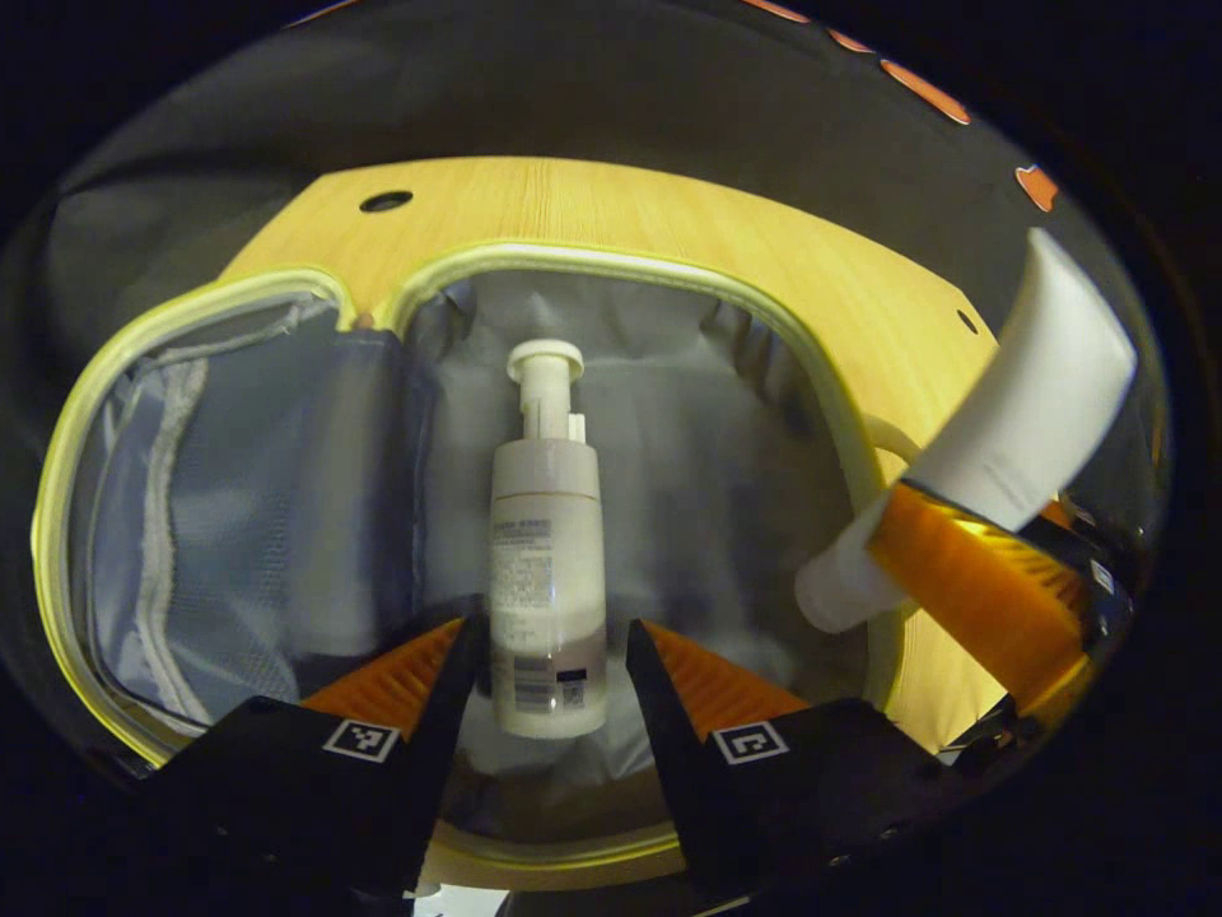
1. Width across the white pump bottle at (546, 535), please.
0.045m
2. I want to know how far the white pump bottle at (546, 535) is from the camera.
0.149m
